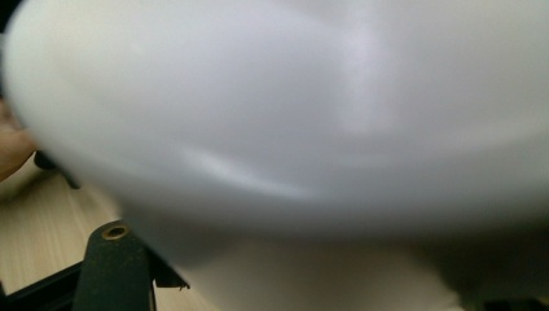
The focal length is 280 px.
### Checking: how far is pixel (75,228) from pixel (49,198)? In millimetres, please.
Close to 57 mm.

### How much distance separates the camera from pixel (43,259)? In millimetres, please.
Its depth is about 252 mm.

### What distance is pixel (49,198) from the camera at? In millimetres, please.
Close to 295 mm.

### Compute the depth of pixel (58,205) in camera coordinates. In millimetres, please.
I'd estimate 289 mm.

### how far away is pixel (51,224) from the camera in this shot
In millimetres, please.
275 mm or so.

